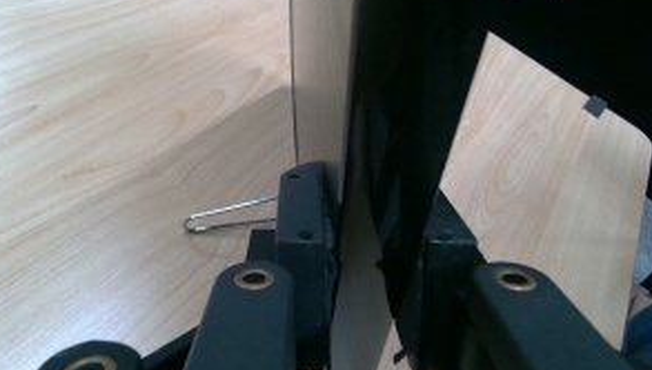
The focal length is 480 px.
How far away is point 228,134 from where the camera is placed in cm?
35.1

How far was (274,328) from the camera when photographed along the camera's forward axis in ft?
0.213

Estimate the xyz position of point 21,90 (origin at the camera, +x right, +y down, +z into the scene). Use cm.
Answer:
(-20.2, -6.3, 31.2)

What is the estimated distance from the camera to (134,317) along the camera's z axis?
0.245 meters

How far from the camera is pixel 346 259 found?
87mm

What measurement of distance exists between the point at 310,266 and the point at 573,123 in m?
0.543

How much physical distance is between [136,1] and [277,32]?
12.6 cm

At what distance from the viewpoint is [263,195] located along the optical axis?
327 millimetres

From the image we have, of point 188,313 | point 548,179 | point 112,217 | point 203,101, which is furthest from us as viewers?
point 548,179

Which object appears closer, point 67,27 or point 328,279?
point 328,279

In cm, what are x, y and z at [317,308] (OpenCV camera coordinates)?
(-0.2, 2.1, 8.3)

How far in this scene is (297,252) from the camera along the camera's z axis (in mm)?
82

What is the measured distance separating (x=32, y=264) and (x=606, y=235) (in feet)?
1.468

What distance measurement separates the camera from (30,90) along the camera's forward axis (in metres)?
0.314

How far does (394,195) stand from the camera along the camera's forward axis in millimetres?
74

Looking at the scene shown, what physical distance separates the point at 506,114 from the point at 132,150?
0.370 metres

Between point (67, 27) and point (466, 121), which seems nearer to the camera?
point (67, 27)

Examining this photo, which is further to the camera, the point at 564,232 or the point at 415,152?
the point at 564,232

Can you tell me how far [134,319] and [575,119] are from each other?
50.8 centimetres

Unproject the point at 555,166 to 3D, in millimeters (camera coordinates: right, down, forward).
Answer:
(222, -18, 478)

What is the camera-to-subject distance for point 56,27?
360 millimetres

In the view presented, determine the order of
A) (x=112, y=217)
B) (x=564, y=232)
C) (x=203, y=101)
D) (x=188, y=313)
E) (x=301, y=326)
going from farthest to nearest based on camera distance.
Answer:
1. (x=564, y=232)
2. (x=203, y=101)
3. (x=112, y=217)
4. (x=188, y=313)
5. (x=301, y=326)
